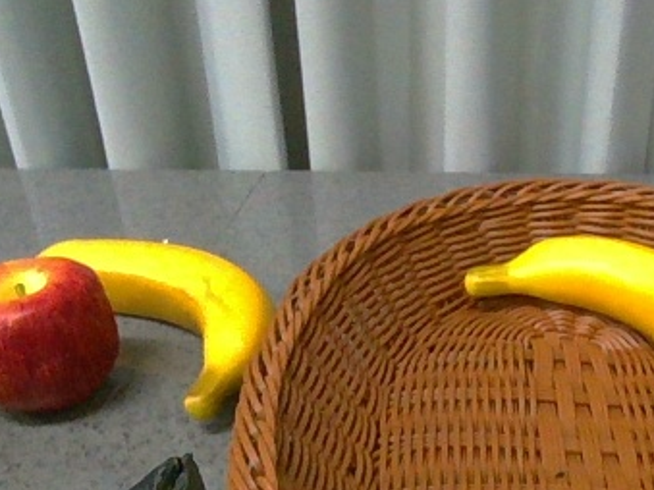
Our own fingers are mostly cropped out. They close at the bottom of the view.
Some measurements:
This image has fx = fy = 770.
Looking at the image, how far left or right of the fingertips is the red apple? (Unit: cm) A rough figure will do.
=> Left by 18 cm
Tell me which way, left or right, the TCP should go for the banana at pixel (188, 288).
=> Left
Is the red apple still farther away than 12 cm along the line the tool tip is pointing?
=> Yes
